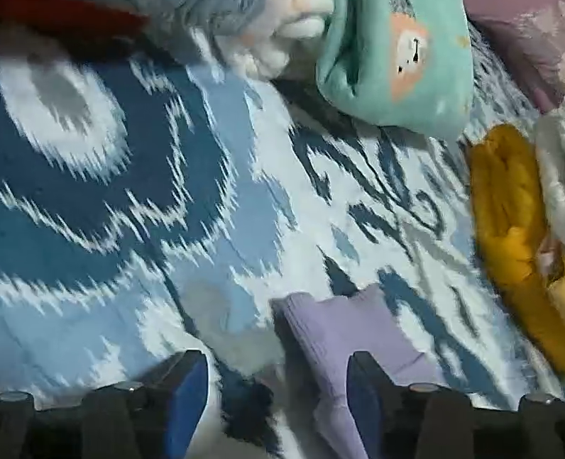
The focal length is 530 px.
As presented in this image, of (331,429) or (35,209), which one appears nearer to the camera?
(35,209)

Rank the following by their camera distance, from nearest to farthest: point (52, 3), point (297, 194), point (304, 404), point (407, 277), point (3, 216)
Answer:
point (3, 216) → point (52, 3) → point (304, 404) → point (297, 194) → point (407, 277)

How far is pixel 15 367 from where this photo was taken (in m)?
0.121

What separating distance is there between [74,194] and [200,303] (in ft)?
0.183

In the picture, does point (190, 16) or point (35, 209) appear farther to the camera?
point (190, 16)

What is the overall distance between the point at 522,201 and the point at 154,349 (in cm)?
35.3

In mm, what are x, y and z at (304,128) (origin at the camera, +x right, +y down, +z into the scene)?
(12, -55, 286)

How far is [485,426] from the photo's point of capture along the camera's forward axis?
8.5 centimetres

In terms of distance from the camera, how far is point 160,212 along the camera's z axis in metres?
0.182

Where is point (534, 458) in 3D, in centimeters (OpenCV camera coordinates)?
(3.9, 3.5, 6.9)

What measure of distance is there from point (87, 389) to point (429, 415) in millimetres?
93

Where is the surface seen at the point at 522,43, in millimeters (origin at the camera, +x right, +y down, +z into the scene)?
(539, -422, 1057)

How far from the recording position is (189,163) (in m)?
0.204

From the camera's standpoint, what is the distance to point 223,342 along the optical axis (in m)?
0.178

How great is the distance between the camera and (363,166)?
32.0 centimetres

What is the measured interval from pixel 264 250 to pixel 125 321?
77 millimetres

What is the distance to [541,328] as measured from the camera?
1.341ft

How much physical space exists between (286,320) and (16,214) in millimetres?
110

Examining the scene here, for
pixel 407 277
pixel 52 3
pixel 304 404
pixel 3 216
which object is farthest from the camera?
pixel 407 277

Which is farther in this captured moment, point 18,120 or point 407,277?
point 407,277

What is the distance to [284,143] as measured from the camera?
0.865 ft

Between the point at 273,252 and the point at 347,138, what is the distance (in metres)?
0.131

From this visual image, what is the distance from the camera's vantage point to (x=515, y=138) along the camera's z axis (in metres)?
0.472
